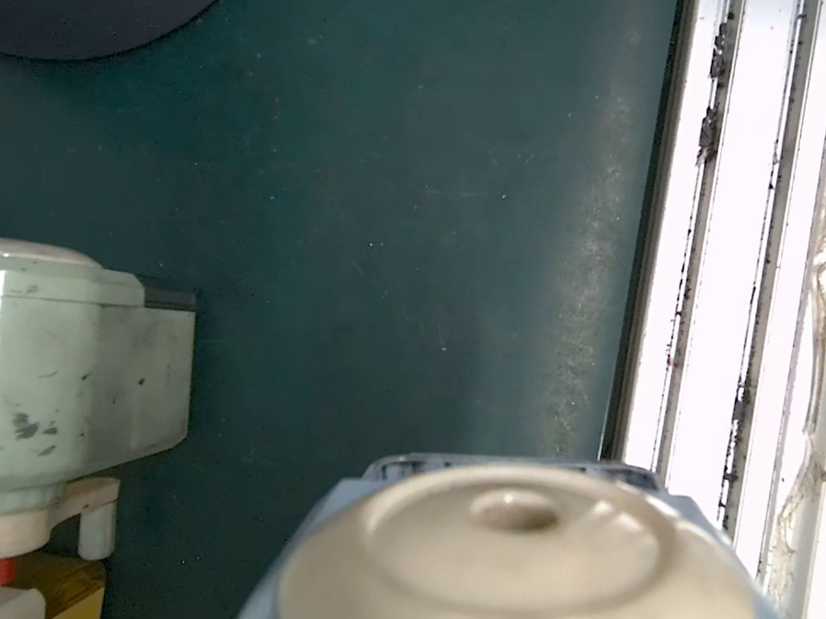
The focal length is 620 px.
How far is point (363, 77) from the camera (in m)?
0.247
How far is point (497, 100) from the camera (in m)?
0.247
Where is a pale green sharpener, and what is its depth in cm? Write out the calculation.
Position in the image: (32, 353)
Endpoints: (19, 554), (39, 244)
Size in the image = sqrt((39 - 19)^2 + (554 - 244)^2) = 311 px
Physical size: about 8.4 cm
Distance from the camera = focal length * physical size / size in the image = 620 * 8.4 / 311 = 16.7 cm
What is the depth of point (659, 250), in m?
0.245
